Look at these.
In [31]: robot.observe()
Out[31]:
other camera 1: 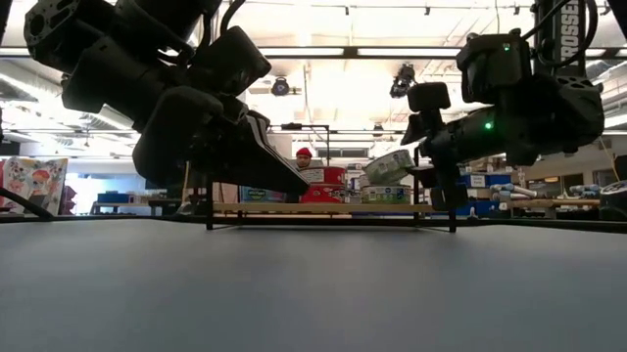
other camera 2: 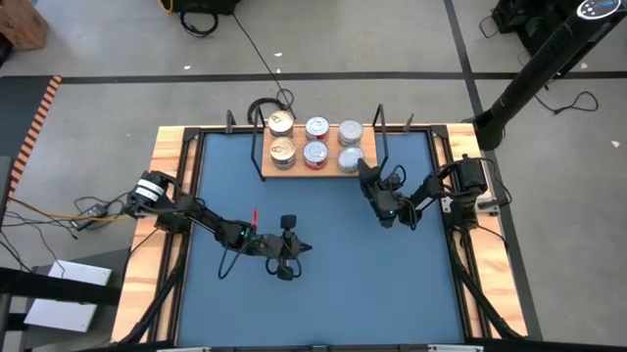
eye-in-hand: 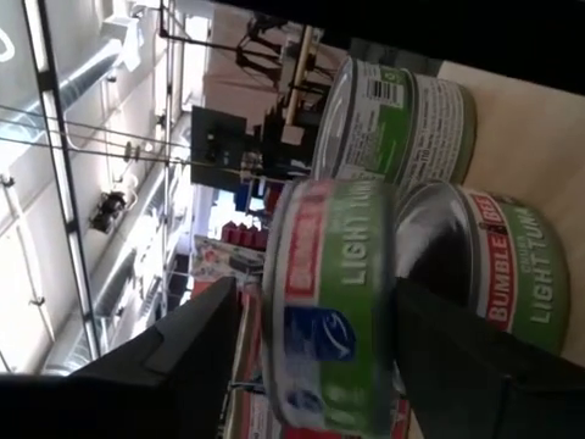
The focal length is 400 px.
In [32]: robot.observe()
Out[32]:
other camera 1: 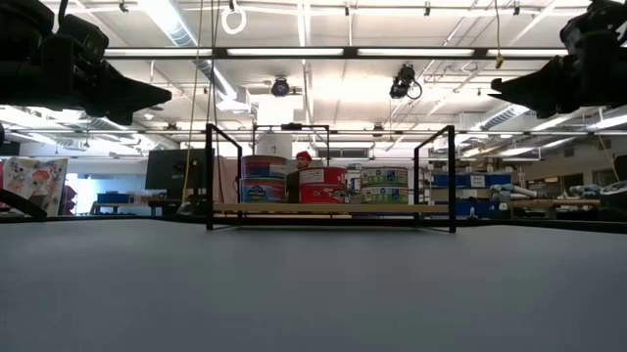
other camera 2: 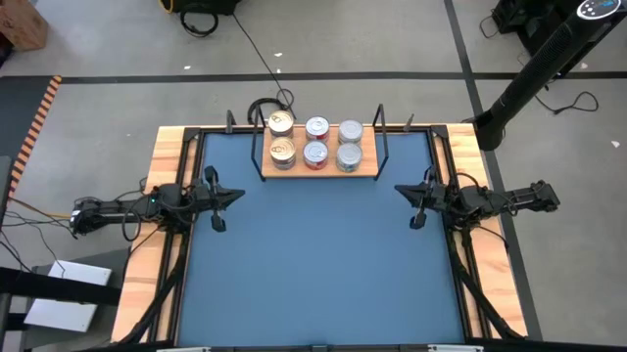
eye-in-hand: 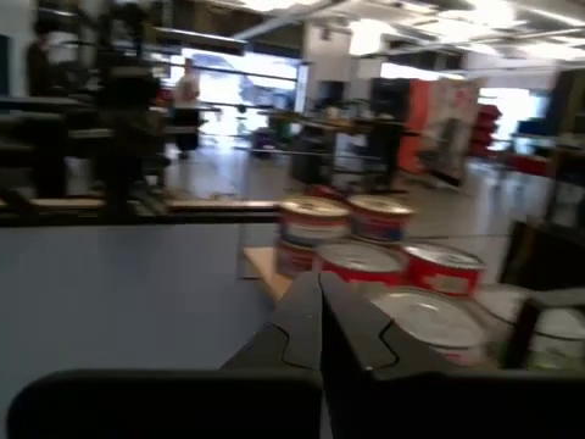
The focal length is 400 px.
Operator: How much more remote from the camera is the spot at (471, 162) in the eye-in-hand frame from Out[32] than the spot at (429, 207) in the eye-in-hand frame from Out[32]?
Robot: approx. 0.70 metres
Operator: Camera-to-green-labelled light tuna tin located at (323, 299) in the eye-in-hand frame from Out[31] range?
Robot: approx. 0.09 metres
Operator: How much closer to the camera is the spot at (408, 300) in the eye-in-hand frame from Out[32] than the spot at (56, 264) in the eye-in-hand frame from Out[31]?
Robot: 3.25 metres
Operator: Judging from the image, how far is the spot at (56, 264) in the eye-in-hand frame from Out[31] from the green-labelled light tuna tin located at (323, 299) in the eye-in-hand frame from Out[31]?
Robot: approx. 4.10 metres
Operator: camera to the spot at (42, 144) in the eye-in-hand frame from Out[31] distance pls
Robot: approx. 2.69 metres
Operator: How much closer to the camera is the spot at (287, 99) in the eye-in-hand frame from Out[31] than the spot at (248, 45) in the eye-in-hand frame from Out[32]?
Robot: 2.30 metres
